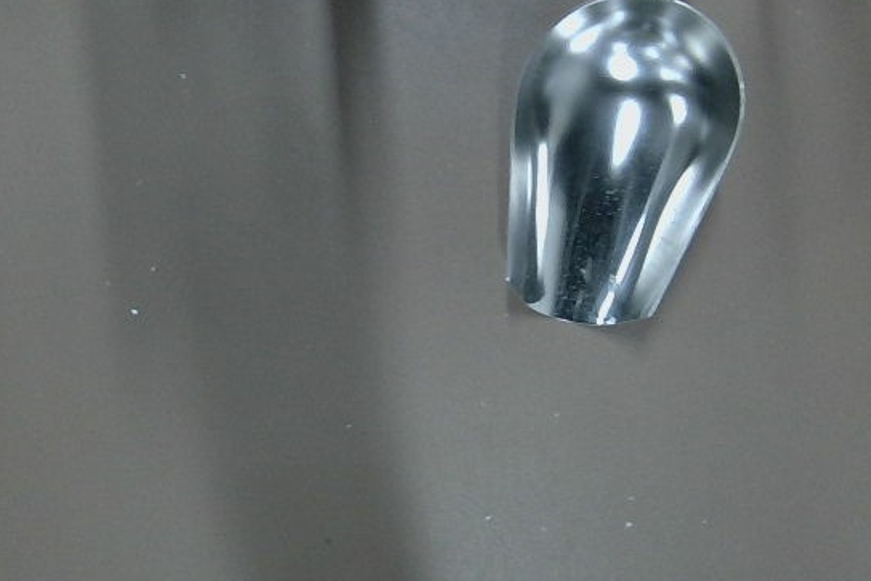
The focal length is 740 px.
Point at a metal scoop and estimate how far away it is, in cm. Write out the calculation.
Location: (632, 93)
Edges: (519, 88), (737, 132)
Size in pixels = √((737 − 519)² + (132 − 88)²) = 222 px
Physical size ≈ 9.4 cm
Depth = focal length × physical size ÷ size in pixels = 740 × 9.4 ÷ 222 = 31.3 cm
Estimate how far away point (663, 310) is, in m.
0.352
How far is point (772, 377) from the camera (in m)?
0.350
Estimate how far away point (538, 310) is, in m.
0.344
